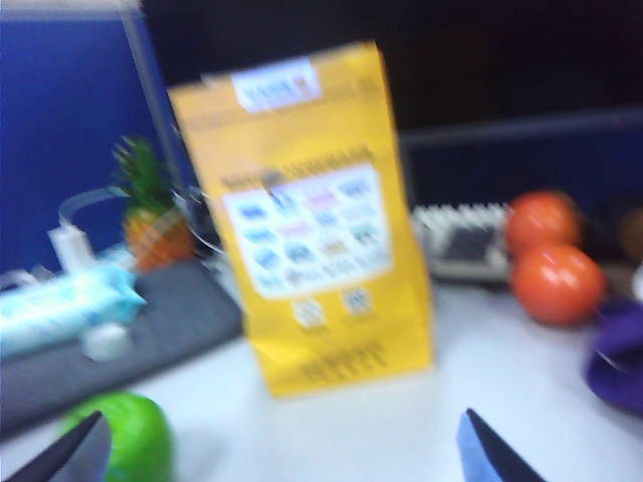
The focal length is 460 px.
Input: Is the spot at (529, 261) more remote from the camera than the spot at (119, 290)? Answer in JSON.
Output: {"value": false}
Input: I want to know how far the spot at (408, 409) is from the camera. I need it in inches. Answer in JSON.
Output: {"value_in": 14.9}
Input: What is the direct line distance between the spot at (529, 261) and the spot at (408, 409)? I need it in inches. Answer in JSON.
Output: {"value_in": 7.4}
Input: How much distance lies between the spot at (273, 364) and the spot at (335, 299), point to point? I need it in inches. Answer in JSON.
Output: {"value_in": 3.5}
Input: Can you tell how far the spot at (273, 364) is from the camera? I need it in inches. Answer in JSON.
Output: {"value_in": 16.0}
